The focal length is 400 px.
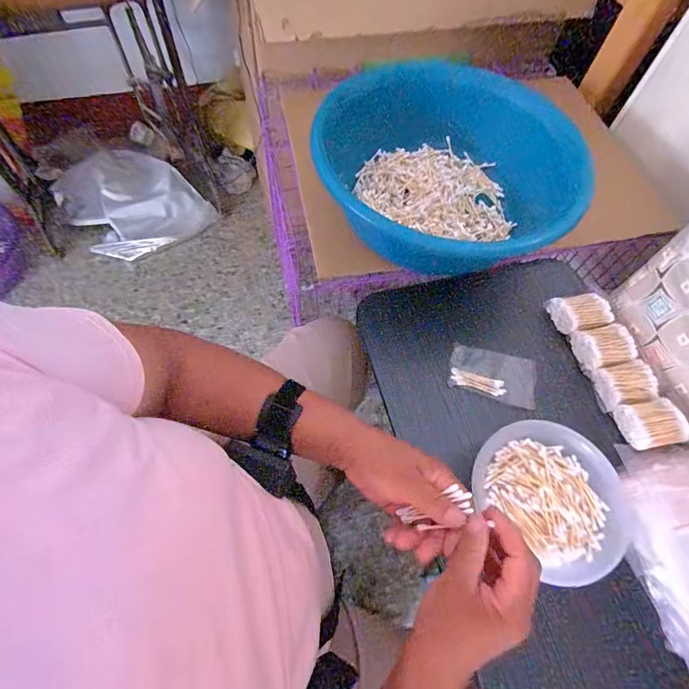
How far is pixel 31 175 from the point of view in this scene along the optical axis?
3.961 feet

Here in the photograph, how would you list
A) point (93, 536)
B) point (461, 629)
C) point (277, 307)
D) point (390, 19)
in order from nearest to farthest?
point (93, 536) < point (461, 629) < point (390, 19) < point (277, 307)

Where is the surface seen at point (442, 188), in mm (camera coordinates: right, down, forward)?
(164, -261, 667)

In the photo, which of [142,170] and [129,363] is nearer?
[129,363]

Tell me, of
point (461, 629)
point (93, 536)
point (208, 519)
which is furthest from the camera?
point (461, 629)

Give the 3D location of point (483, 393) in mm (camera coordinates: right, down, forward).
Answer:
(200, 71, 571)

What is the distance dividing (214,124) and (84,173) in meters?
0.427

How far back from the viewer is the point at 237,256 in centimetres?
127.4

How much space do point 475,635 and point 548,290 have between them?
53.1 cm

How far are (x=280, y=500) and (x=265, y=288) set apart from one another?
3.069ft

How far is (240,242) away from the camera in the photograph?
4.238 feet

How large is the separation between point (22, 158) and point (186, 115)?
50.2 cm

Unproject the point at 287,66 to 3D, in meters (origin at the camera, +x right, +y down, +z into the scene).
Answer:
(-0.121, -0.590, 0.845)

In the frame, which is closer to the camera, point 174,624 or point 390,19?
point 174,624

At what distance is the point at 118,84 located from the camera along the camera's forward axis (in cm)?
117.5

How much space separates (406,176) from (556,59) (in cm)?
62.1

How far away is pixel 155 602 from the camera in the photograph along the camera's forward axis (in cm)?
21.5

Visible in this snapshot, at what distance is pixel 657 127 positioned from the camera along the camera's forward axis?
0.774 m

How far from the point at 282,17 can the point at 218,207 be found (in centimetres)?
64.7

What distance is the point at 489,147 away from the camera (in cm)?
71.8

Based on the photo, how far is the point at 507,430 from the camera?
0.493m

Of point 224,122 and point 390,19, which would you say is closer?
point 390,19

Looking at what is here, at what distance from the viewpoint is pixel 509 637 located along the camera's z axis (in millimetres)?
295
